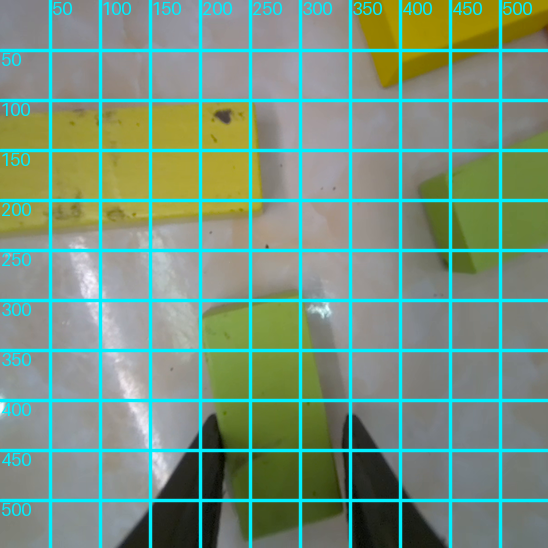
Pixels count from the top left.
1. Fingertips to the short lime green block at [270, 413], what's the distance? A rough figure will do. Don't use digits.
two centimetres
